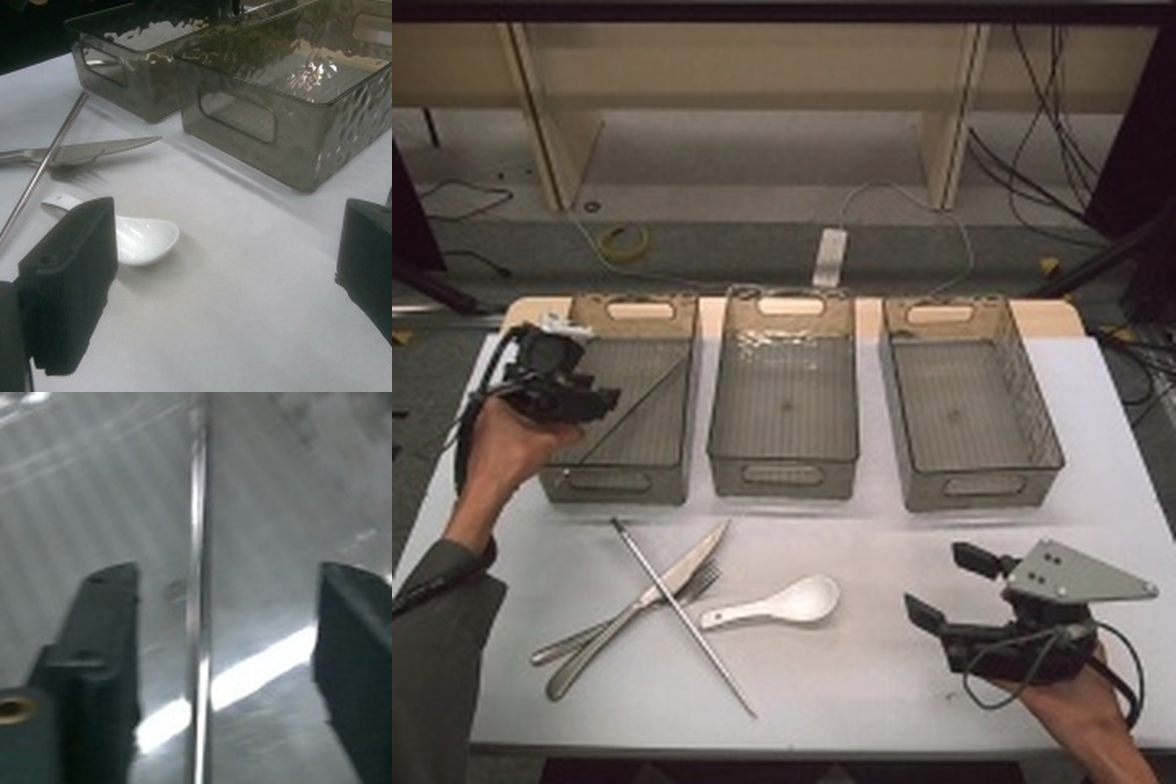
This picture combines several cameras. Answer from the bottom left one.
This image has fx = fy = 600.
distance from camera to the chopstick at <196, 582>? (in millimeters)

211 millimeters

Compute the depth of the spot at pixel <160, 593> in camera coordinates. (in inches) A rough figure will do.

8 inches

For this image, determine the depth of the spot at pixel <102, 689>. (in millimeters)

69 millimeters

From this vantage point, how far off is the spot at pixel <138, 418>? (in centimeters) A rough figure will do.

24 centimeters

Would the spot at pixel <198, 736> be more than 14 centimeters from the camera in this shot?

yes

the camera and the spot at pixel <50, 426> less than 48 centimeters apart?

yes

